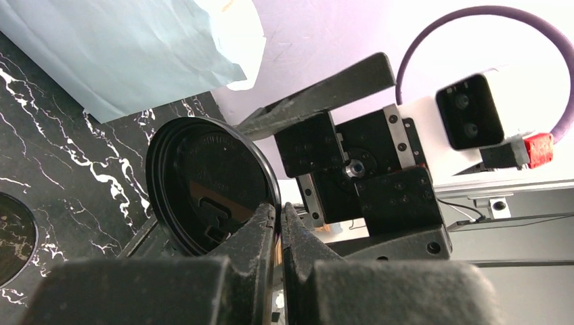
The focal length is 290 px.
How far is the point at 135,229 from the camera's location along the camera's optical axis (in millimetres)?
484

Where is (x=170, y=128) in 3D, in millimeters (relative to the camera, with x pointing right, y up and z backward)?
(-60, 20, -156)

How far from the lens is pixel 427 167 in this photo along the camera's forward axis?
19.6 cm

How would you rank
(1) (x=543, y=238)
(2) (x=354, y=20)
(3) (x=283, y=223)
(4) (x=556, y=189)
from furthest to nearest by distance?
(1) (x=543, y=238) → (4) (x=556, y=189) → (2) (x=354, y=20) → (3) (x=283, y=223)

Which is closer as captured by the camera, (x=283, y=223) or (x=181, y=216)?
(x=283, y=223)

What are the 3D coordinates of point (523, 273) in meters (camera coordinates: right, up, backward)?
(1.700, -0.758, -2.030)

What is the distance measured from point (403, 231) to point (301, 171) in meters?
0.085

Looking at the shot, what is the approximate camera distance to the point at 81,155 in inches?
16.49

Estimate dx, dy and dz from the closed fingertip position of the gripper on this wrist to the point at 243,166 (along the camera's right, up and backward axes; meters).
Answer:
(-0.017, 0.017, -0.001)

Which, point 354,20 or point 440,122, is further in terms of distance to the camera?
point 354,20

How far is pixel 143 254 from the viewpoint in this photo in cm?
49.4

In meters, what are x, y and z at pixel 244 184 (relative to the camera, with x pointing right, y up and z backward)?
(-0.019, -0.010, -0.153)

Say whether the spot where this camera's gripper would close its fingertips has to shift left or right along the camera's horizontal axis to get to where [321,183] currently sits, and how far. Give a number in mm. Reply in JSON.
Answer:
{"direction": "right", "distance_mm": 35}

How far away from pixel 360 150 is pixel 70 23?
13.50 inches

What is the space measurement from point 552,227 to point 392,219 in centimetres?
268.5

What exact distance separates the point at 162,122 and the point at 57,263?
0.982 ft

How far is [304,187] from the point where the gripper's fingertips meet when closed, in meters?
0.092

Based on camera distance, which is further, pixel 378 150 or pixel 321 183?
pixel 321 183

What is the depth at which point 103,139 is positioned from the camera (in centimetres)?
45.4

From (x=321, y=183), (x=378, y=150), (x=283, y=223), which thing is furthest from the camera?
(x=321, y=183)

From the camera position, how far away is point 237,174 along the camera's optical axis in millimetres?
154

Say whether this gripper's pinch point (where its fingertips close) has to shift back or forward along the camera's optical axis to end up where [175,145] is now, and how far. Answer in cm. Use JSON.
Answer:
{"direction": "forward", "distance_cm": 1.9}

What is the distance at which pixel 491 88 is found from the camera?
15.5cm

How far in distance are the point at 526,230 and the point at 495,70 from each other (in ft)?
8.604

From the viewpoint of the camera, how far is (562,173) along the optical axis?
0.773m

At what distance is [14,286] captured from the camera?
0.328 metres

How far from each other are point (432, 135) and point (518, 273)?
2536 millimetres
